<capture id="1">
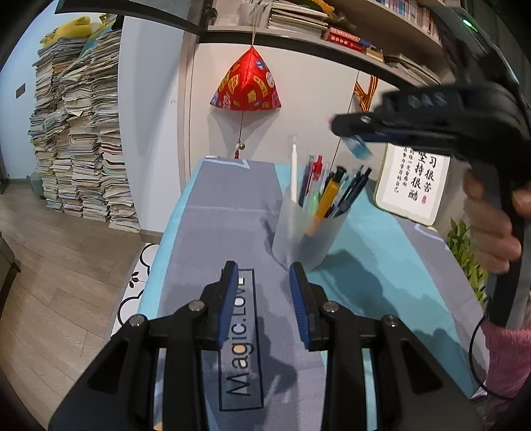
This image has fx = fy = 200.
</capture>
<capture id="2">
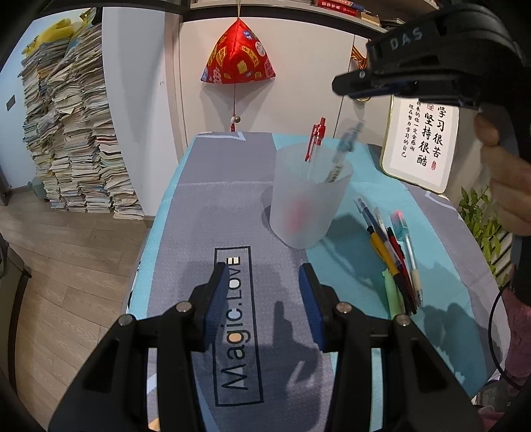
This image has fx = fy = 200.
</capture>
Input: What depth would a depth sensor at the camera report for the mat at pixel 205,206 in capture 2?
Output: 26.3 cm
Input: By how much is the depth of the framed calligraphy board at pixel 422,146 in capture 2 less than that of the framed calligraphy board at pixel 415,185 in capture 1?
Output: 5.6 cm
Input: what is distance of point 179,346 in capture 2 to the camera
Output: 5.3 cm
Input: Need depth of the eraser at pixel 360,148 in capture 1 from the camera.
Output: 14.6 cm
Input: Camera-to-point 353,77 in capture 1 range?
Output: 50.5 cm
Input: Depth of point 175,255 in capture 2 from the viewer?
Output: 20.7 cm
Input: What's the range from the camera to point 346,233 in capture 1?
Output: 32.7 cm
